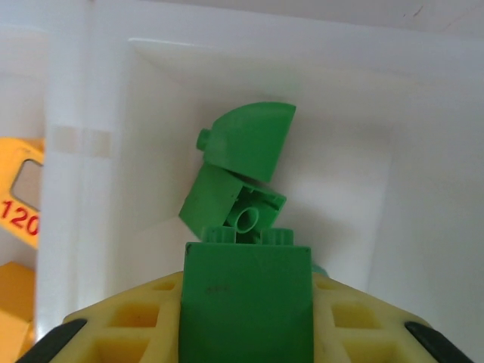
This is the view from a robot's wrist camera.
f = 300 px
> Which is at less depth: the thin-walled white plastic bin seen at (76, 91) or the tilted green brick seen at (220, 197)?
thin-walled white plastic bin
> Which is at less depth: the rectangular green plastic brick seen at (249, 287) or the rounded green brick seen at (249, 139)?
rectangular green plastic brick
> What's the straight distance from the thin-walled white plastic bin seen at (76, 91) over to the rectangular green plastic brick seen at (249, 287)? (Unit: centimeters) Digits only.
6.3
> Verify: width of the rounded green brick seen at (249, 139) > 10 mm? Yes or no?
yes
